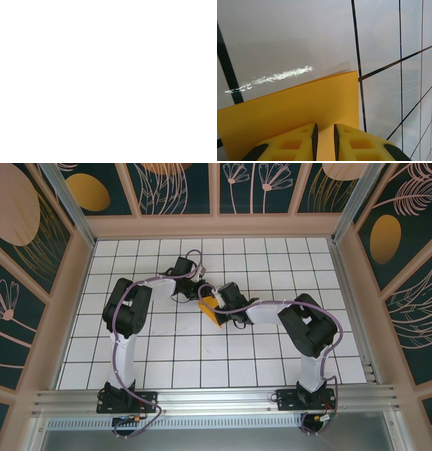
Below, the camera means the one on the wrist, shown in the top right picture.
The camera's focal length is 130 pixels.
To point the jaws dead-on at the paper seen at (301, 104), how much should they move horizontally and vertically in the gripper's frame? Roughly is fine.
Left: 2 centimeters; up: 2 centimeters
